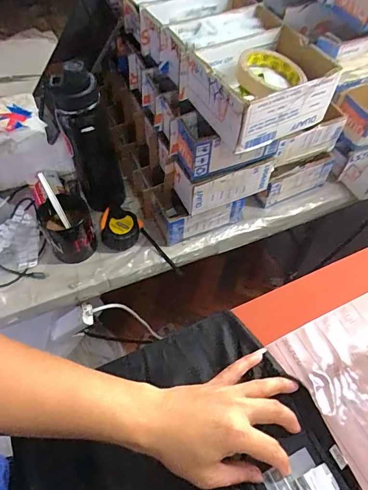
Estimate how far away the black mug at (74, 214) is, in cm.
64.3
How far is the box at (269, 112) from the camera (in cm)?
50.8
